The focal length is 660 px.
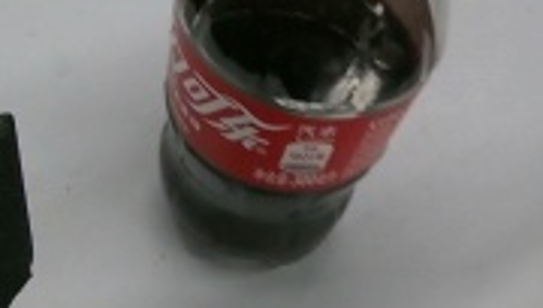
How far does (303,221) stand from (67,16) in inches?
5.31

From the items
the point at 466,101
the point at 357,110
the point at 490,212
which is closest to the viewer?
the point at 357,110

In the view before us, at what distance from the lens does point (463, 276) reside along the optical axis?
231 mm

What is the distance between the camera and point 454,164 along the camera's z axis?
254mm

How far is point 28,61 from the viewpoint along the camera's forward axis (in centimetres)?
24.3

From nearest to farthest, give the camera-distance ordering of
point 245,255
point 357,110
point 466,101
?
point 357,110 < point 245,255 < point 466,101

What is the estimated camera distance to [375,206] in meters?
0.238

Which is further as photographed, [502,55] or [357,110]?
[502,55]

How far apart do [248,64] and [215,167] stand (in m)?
0.036

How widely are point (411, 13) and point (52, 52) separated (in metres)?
0.154

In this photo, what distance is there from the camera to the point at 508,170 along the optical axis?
257mm

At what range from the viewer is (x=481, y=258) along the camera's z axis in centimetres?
23.6

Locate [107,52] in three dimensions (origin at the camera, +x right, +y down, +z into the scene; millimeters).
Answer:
(-62, -39, 251)

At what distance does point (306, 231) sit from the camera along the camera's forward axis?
7.50 inches

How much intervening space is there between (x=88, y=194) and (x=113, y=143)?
2.1 centimetres

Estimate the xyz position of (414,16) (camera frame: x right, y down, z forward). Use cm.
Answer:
(3.2, -3.0, 14.2)

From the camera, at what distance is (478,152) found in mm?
259

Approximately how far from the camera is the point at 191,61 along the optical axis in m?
0.143

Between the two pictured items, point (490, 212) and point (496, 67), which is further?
point (496, 67)

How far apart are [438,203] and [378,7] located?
12.5 cm

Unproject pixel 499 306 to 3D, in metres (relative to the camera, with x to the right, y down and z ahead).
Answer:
(0.080, 0.053, 0.227)

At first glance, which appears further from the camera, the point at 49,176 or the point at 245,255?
the point at 49,176

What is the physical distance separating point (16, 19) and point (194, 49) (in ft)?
0.462
